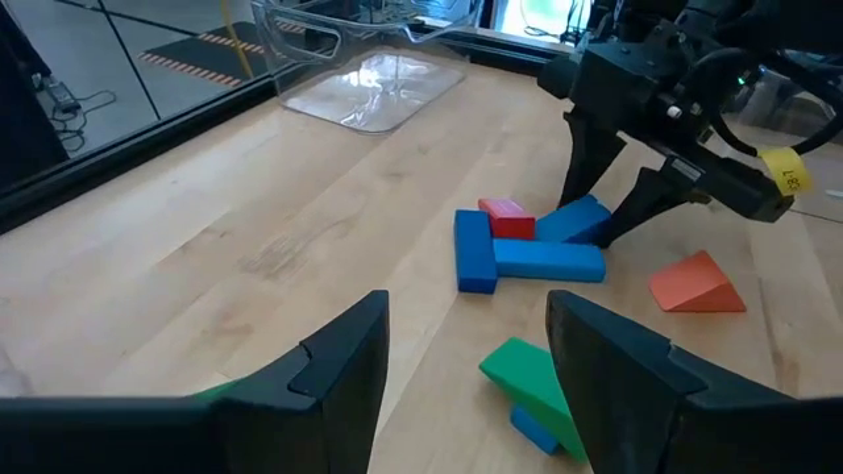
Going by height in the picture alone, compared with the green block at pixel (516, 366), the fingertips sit higher.
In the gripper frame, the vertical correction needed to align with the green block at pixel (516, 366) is 7.7 centimeters down.
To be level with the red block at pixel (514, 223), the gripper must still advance 19.5 centimeters.
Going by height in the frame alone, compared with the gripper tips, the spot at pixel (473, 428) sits lower.
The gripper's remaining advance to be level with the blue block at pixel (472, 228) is 19.7 centimeters.
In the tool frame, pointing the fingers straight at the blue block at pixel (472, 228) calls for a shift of 2.4 centimeters to the right and 4.2 centimeters down.
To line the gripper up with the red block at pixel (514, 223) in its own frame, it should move 5.3 centimeters to the right and 3.7 centimeters down.
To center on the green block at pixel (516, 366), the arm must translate right.
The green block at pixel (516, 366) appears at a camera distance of 21.5 centimeters.
